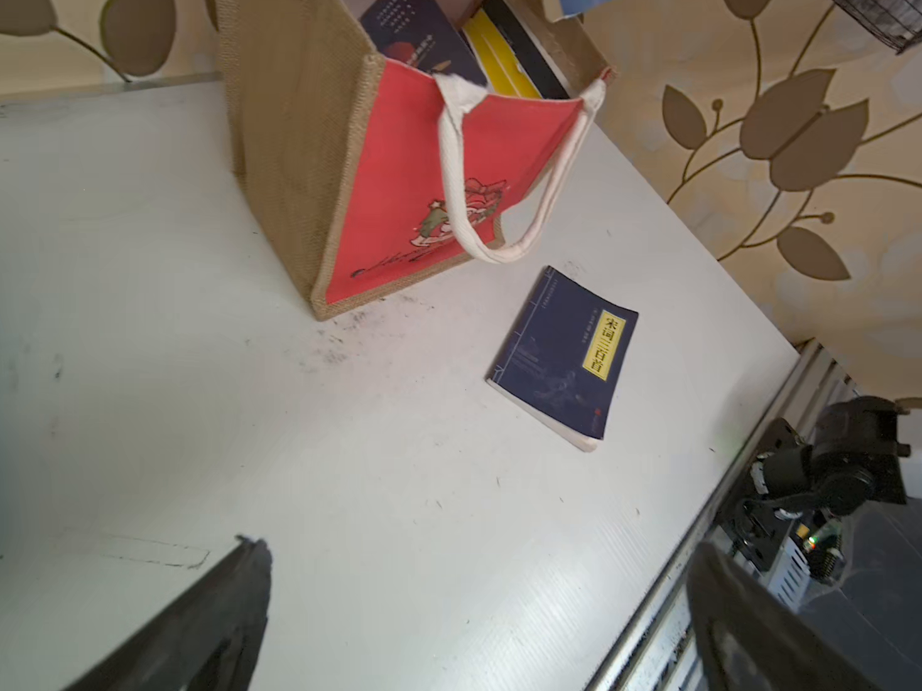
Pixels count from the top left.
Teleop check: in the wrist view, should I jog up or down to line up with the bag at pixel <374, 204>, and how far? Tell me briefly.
Roughly 2.2 cm up.
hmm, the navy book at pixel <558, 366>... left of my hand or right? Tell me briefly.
Right, judging by the image.
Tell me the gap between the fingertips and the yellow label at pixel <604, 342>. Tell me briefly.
43.3 cm from the fingertips.
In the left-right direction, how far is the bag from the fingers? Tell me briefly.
Around 7.9 cm to the left.
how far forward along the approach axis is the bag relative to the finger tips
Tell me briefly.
Estimated 25.8 cm.
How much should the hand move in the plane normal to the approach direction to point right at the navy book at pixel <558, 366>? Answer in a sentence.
Move the gripper 8.7 cm to the right and 15.8 cm down.
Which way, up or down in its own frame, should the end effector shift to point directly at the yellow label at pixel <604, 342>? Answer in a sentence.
The gripper should go down.
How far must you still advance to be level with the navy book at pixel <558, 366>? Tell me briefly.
33.3 cm ahead.
